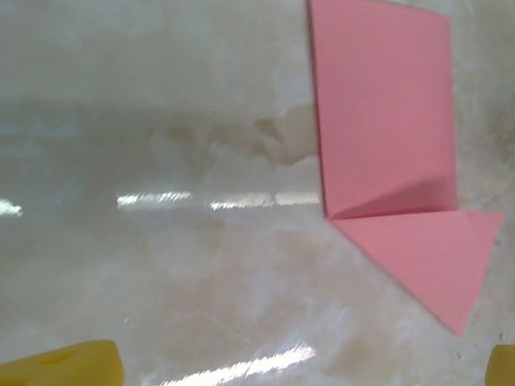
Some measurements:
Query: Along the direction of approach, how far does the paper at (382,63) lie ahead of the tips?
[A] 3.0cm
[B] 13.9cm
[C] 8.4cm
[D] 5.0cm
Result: [B]
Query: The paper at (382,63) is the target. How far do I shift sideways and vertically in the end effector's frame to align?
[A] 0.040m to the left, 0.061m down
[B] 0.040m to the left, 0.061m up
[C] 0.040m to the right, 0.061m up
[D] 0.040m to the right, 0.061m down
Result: [C]
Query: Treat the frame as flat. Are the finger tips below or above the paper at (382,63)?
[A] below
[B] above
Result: [A]
